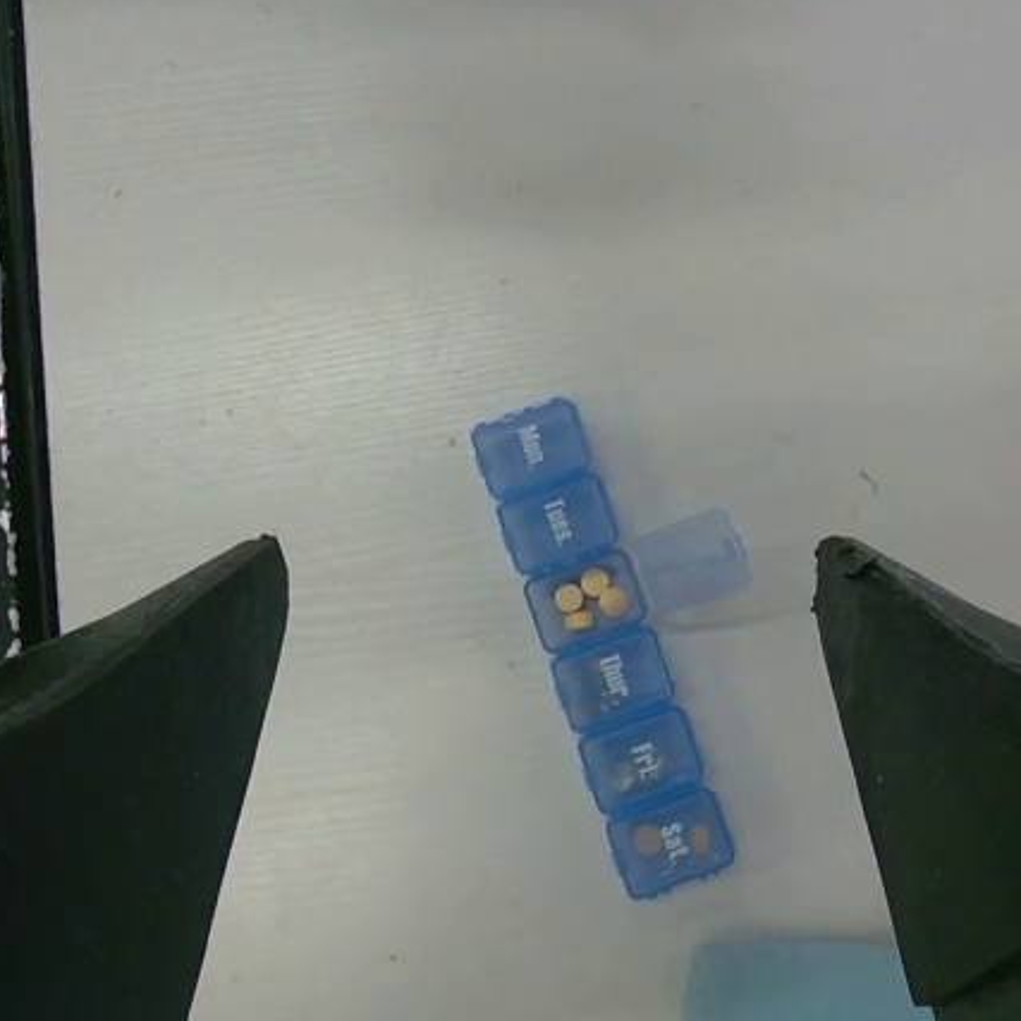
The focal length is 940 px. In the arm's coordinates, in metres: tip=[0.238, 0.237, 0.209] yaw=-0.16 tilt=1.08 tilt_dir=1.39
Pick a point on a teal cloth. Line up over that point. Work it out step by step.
Teal cloth: pixel (740, 979)
Going straight down, the gripper lands at: (530, 596)
Offset right in the picture ~ 0.072 m
Offset up in the picture ~ -0.128 m
Picture right, in the arm's axes = (cos(yaw), sin(yaw)) = (cos(-0.16), sin(-0.16)) = (0.987, -0.159)
Picture up, in the arm's axes = (-sin(yaw), cos(yaw)) = (0.159, 0.987)
Move = offset right * picture right + offset up * picture up = 0.072 * (0.987, -0.159) + (-0.128) * (0.159, 0.987) = (0.051, -0.138) m
Target = tip + move = (0.238, 0.237) + (0.051, -0.138) = (0.289, 0.099) m
Length of the move = sqrt(0.051**2 + (-0.138)**2) = 0.147 m
Lined up before moving (within 0.02 m)? 0.147 >= 0.02, so no
